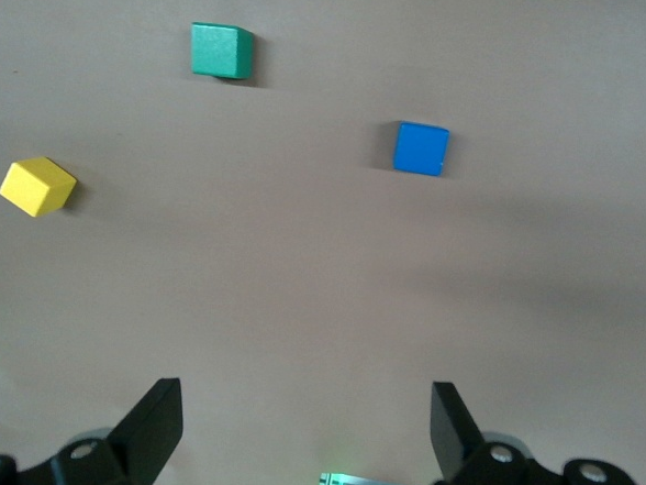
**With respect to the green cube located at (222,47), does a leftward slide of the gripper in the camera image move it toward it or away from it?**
Toward it.

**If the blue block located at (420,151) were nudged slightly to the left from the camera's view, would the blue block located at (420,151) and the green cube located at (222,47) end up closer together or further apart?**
Closer together.

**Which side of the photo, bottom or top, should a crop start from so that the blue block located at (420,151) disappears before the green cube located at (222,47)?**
Bottom.

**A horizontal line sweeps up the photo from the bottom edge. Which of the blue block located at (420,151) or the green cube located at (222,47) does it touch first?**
The blue block.

